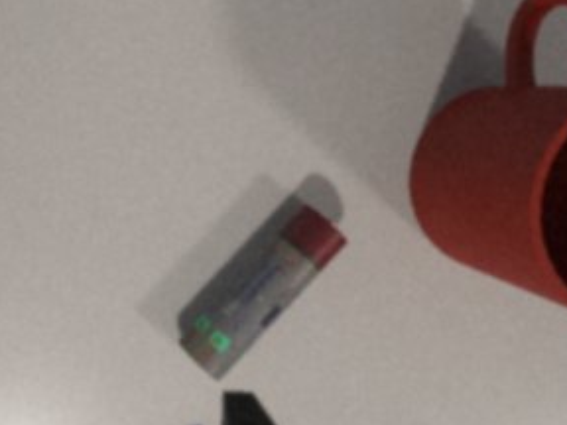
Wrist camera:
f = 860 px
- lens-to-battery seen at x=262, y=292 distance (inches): 12.3
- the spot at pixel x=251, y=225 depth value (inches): 12.9
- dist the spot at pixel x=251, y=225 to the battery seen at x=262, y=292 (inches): 1.1
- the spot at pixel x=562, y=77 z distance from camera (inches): 14.1
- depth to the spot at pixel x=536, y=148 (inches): 10.7
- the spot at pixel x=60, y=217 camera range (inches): 12.1
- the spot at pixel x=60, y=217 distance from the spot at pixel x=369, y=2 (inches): 5.6
